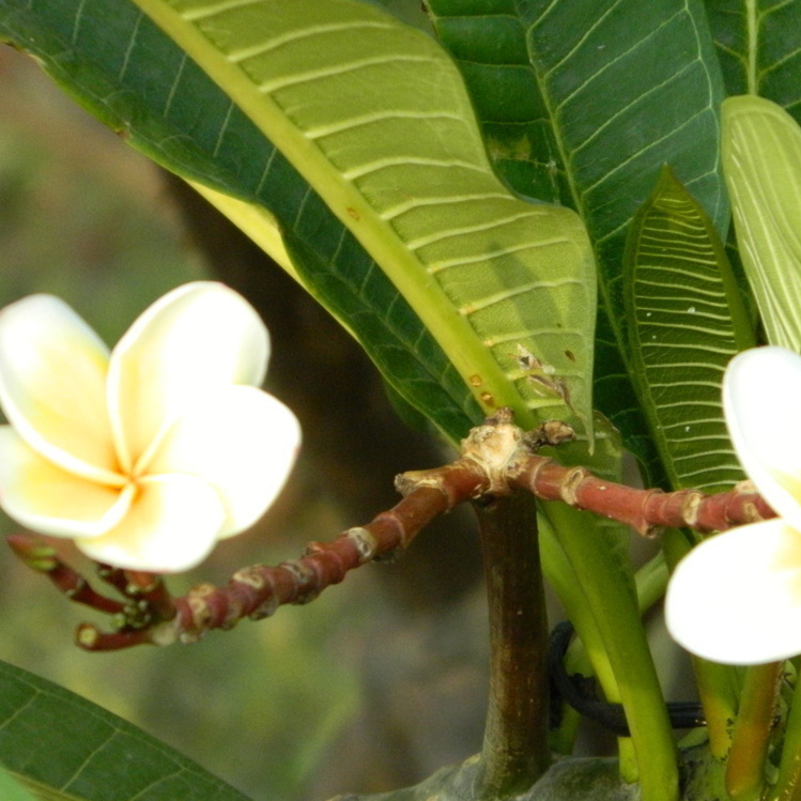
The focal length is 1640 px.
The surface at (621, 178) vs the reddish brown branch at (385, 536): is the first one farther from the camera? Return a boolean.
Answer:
True
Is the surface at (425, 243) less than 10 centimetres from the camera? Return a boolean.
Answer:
False
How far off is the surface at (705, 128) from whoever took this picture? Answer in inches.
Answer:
13.6 inches
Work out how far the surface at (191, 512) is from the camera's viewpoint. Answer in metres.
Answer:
0.218 metres
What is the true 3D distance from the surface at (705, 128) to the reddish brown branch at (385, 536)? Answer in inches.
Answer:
5.2 inches
